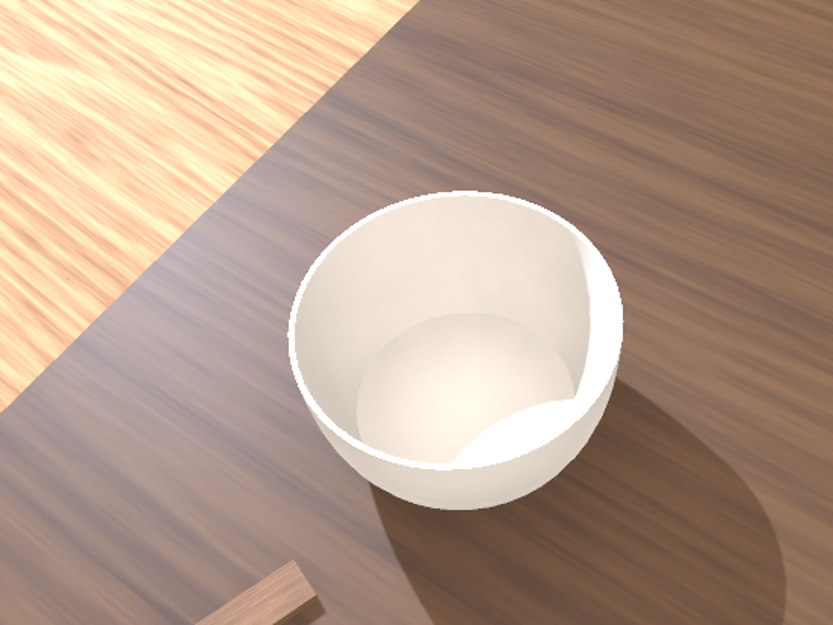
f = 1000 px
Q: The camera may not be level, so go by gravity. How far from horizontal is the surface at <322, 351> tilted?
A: 79°
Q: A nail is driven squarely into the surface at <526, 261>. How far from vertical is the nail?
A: 80°
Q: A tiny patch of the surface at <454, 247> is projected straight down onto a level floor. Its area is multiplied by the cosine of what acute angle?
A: 80°
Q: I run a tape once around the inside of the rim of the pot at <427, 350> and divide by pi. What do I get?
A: 3.9 in
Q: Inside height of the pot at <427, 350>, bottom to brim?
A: 2.1 in
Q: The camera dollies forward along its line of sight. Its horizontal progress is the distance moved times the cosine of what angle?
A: 55°
